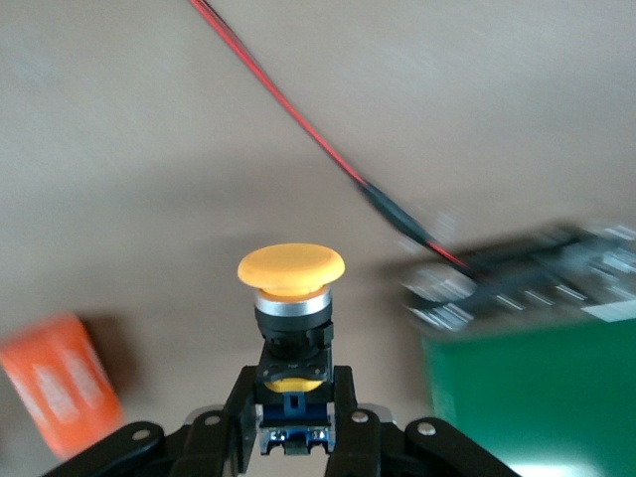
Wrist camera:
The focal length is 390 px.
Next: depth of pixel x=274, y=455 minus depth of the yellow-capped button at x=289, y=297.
About 6.7 inches.

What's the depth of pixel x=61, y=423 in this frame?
About 9.8 inches.

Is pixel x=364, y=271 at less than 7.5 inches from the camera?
No.

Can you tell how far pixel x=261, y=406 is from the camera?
About 5.6 inches.

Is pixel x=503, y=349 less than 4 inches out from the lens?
No.

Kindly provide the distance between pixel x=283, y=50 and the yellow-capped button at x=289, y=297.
About 5.8 inches.

